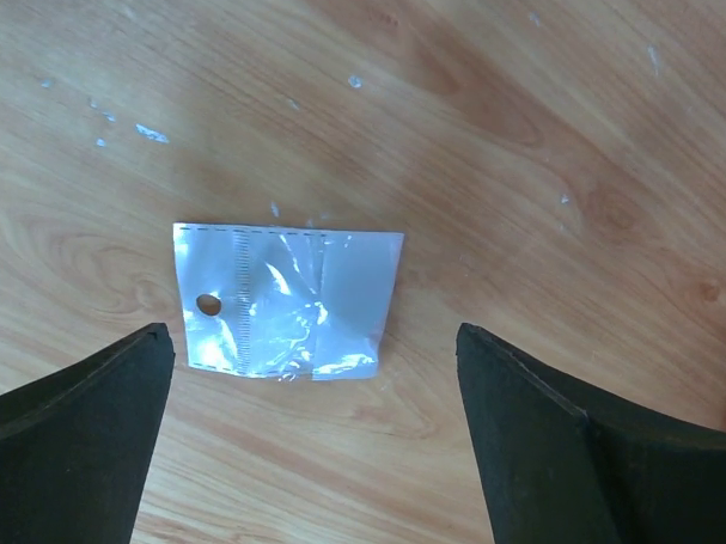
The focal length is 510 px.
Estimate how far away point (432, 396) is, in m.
0.181
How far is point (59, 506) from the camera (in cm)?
8.6
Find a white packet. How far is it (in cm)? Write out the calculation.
Pixel: (286, 289)
Opposite edges: (181, 298), (388, 307)
Span in the image = √((388 − 181)² + (307 − 298)²) = 207 px
Real span ≈ 6.2 cm
Depth = focal length × real span / span in the image = 510 × 6.2 / 207 = 15.3 cm
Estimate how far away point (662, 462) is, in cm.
6.0
